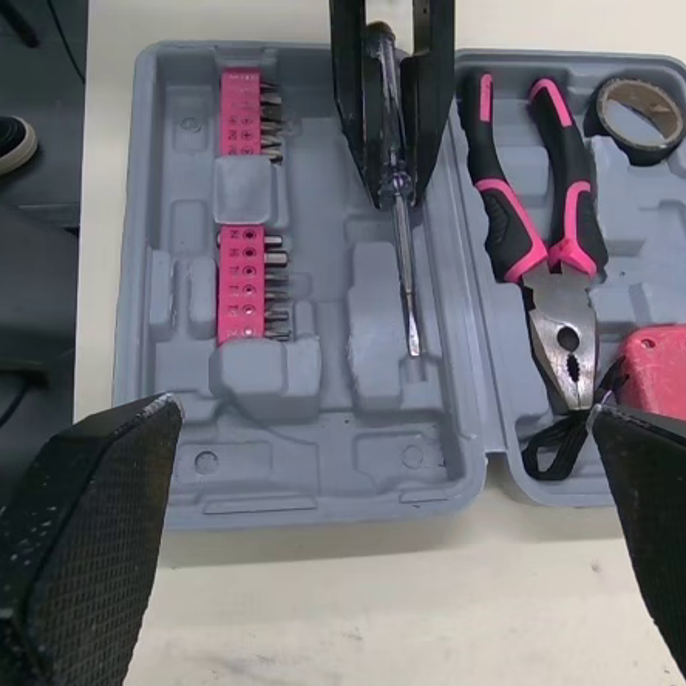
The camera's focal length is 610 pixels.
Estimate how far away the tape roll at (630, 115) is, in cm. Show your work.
Physical span ≈ 4.1 cm
Endpoints: (596, 94), (677, 145)
Span in pixels = √((677 - 596)² + (145 - 94)²) = 96 px
Depth = focal length × physical span / span in pixels = 610 × 4.1 / 96 = 26.1 cm
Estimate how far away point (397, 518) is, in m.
0.187
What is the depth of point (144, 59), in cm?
23.9
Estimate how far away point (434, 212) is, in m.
0.228
